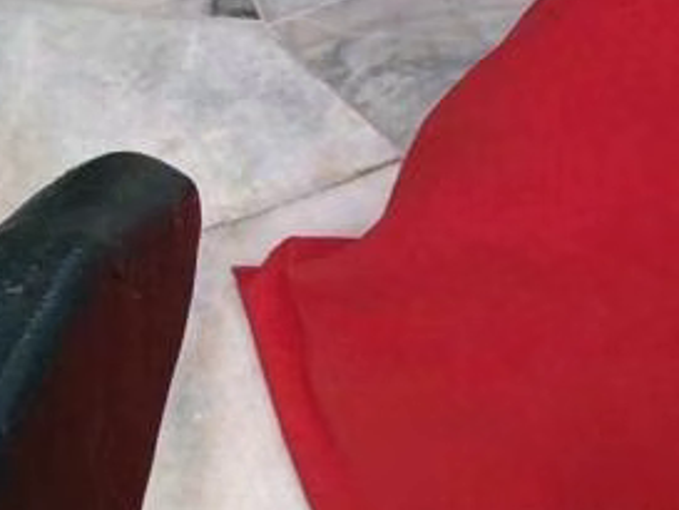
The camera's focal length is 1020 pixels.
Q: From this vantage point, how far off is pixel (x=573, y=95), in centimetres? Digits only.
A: 37
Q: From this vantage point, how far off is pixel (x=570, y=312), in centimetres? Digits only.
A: 39
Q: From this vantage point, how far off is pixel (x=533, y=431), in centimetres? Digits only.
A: 41
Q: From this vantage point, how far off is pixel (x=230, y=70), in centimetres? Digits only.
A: 69
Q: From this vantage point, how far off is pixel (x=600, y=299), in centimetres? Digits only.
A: 37
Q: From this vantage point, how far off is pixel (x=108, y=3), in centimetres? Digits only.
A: 72
